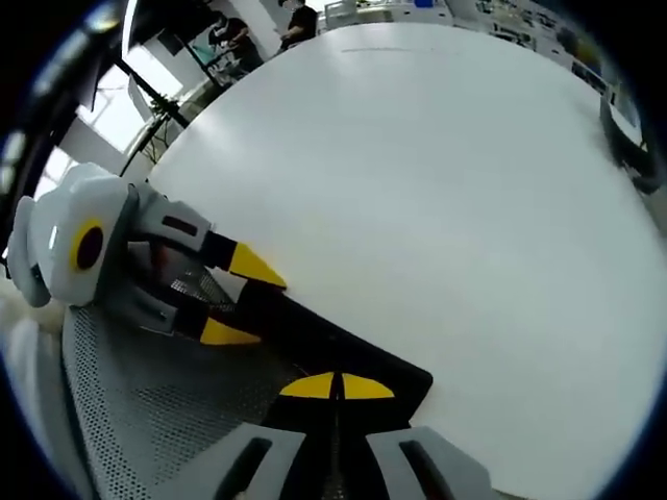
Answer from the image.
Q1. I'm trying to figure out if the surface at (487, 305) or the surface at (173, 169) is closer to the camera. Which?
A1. The surface at (487, 305)

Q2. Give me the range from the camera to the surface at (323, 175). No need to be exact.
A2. About 20 cm

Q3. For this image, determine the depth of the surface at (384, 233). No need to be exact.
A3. About 16 cm

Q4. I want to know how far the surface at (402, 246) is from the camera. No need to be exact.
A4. About 16 cm

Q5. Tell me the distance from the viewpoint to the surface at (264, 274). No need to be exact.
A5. About 15 cm

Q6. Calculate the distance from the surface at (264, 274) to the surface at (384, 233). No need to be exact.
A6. About 9 cm

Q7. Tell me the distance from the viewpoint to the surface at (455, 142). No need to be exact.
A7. About 17 cm

